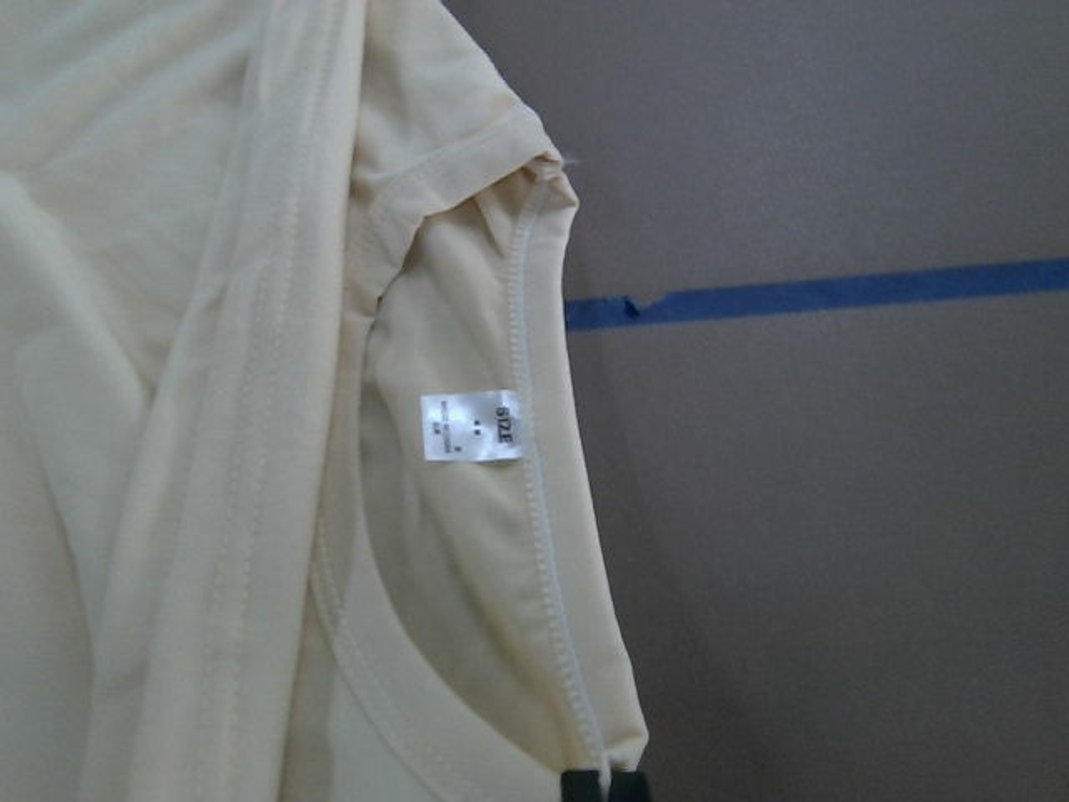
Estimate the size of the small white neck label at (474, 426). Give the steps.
Real size ≈ 2.7 cm
Edge pixels: (423, 430), (518, 423)
Size in pixels = √((518 - 423)² + (430 - 423)²) = 95 px
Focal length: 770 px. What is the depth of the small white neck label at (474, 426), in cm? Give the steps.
Distance from the camera = focal length × real size / size in pixels = 770 × 2.7 / 95 = 21.9 cm
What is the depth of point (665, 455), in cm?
21.5
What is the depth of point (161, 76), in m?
0.273
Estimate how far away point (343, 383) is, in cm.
22.7
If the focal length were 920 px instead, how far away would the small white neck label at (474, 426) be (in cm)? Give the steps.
Distance from the camera = focal length × real size / size in pixels = 920 × 2.7 / 95 = 26.1 cm
